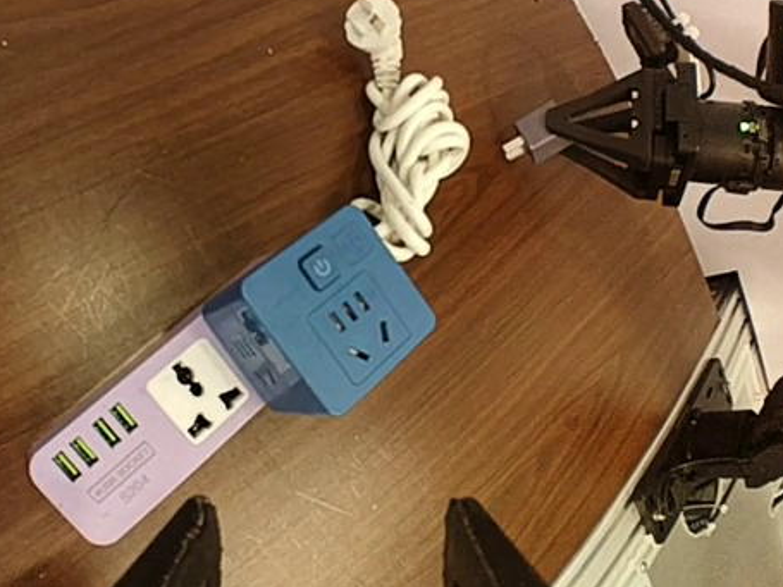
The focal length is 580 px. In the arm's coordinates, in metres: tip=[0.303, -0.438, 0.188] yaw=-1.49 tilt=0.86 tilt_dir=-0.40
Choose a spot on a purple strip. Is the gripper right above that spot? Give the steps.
Purple strip: at (114, 472)
Where the gripper would land: (159, 451)
Error right in the image ≈ -0.018 m
Error up in the image ≈ -0.010 m
Image right, in the arm's axes = (cos(yaw), sin(yaw)) = (cos(-1.49), sin(-1.49)) = (0.081, -0.997)
Image up, in the arm's axes = (-sin(yaw), cos(yaw)) = (0.997, 0.081)
Move = error right × image right + error up × image up = -0.018 × (0.081, -0.997) + (-0.010) × (0.997, 0.081) = (-0.011, 0.017) m
New position = tip + move = (0.303, -0.438) + (-0.011, 0.017) = (0.292, -0.421) m
Distance to move = √((-0.011)² + 0.017²) = 0.02025 m
Lined up (within 0.02 m)? 0.02025 ≥ 0.02, so no
